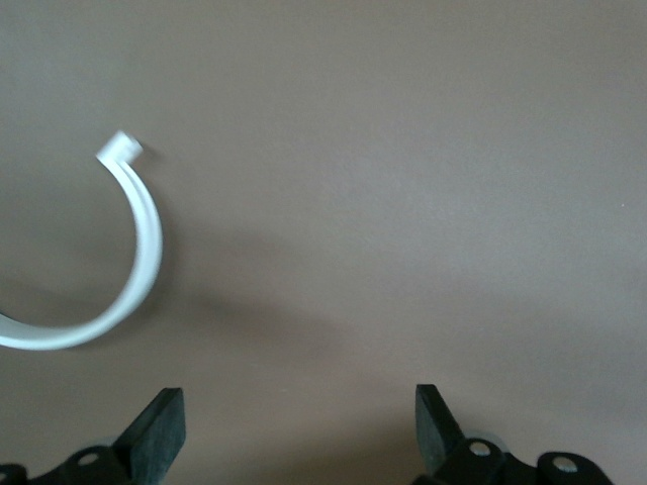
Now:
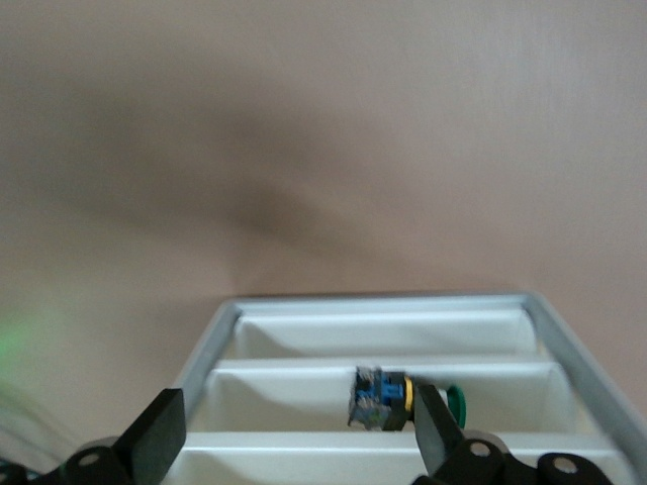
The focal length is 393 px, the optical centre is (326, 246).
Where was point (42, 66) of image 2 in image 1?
[60, 430]
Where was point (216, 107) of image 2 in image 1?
[234, 444]
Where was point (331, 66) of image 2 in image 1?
[336, 400]
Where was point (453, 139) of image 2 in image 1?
hidden
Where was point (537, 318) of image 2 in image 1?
out of view
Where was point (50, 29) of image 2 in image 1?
[75, 399]
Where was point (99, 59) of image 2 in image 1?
[121, 417]
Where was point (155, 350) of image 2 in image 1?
out of view
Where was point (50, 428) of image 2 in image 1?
out of view
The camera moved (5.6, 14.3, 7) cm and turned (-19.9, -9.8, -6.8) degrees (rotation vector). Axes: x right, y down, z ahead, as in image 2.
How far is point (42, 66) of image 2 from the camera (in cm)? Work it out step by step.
Same point in image 1: (60, 430)
Lens distortion: small
Without the rotation = (60, 430) rotated by (19.9, 9.8, 6.8) degrees = (155, 250)
Disparity in y = 250 - 66 = 184 px
Pixels from centre = 250 - 246 = 4 px
Depth = (focal length * move down - pixels from centre * move ahead) / disparity = (393 * 14.3 - 4 * 7) / 184 = (5619.9 - 28) / 184 = 5591.9 / 184 = 30.4 cm
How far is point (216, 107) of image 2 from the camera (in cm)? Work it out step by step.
Same point in image 1: (234, 444)
Lens distortion: small
Without the rotation = (234, 444) rotated by (19.9, 9.8, 6.8) degrees = (296, 284)
Disparity in y = 284 - 107 = 177 px
Pixels from centre = 284 - 246 = 38 px
Depth = (focal length * move down - pixels from centre * move ahead) / disparity = (393 * 14.3 - 38 * 7) / 177 = (5619.9 - 266) / 177 = 5353.9 / 177 = 30.2 cm
